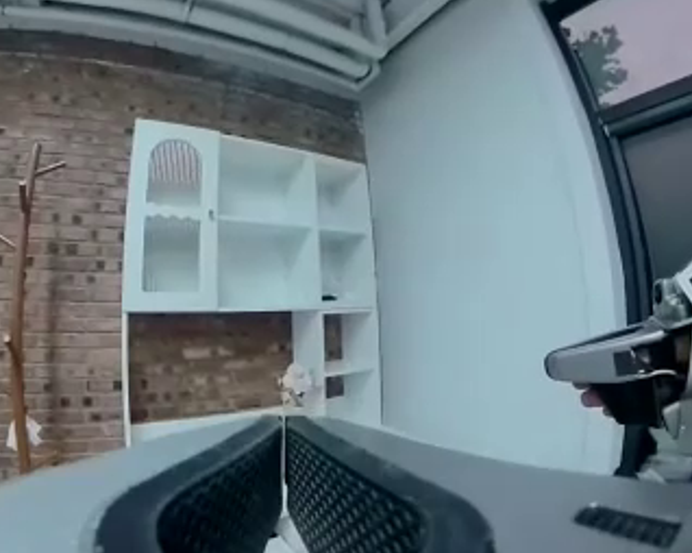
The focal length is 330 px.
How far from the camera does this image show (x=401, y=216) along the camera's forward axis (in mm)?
1768

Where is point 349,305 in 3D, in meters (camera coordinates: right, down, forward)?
(0.014, 0.118, 1.328)

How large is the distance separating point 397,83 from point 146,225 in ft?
5.280

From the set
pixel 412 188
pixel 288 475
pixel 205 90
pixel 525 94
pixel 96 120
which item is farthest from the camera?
pixel 412 188

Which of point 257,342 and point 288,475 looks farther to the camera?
point 257,342

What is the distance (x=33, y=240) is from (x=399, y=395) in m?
1.826

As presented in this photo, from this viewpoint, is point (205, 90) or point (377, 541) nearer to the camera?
point (377, 541)

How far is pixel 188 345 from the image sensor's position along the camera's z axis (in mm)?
1210

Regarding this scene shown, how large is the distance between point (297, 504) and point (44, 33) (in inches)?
76.41

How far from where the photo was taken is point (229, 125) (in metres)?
1.431

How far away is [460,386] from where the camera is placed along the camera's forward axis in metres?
1.463

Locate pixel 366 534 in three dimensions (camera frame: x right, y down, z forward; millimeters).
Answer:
(7, 63, 71)

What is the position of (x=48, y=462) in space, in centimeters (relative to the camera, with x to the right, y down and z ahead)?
(-104.5, 71.6, 81.8)

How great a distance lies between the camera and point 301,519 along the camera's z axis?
0.095m

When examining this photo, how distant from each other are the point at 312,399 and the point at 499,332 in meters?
0.804

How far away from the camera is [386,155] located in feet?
6.069

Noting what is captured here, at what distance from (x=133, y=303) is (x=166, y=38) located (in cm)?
132.0

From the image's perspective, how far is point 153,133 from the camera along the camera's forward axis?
91.1 centimetres

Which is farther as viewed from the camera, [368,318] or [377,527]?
[368,318]

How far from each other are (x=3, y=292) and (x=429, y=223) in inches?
72.84

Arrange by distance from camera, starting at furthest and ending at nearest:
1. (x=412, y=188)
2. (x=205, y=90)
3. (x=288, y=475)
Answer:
(x=412, y=188) > (x=205, y=90) > (x=288, y=475)

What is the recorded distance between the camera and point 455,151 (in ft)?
4.950

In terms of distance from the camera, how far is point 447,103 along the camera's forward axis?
1527 mm
